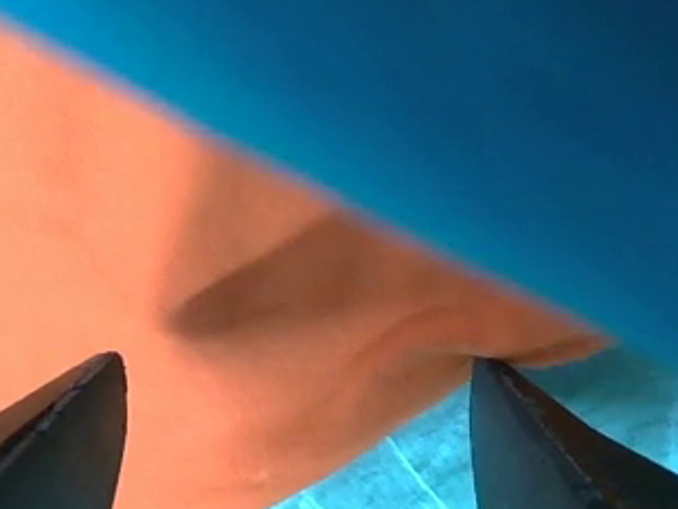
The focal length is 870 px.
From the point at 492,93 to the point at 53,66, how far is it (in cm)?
7.5

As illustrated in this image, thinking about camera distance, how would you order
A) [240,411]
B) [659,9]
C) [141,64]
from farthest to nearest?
1. [240,411]
2. [141,64]
3. [659,9]

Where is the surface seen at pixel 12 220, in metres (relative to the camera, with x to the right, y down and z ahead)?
(-0.062, -0.006, 0.163)

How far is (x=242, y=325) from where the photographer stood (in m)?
0.160

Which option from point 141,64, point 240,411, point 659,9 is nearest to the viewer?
point 659,9

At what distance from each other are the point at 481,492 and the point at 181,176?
7.3 cm

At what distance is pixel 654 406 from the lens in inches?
5.82

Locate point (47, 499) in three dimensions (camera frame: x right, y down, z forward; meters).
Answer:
(-0.037, 0.031, 0.107)

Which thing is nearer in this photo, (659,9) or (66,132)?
(659,9)

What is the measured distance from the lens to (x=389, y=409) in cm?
16.0

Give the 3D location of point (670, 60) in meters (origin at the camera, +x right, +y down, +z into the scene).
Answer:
(0.047, -0.027, 0.123)

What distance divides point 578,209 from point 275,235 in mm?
51

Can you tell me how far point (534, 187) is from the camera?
0.134m

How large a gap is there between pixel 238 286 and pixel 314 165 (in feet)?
0.094

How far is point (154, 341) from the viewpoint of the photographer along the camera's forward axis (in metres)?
0.166

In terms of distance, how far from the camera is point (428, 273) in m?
0.147

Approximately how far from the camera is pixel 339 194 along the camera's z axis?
145 millimetres

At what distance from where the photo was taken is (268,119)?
140 mm

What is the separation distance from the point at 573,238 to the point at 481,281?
18mm

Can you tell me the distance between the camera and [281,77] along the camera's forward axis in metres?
0.137

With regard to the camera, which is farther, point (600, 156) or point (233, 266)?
point (233, 266)

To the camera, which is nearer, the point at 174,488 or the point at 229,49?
the point at 229,49

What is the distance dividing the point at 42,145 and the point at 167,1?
3.9 cm
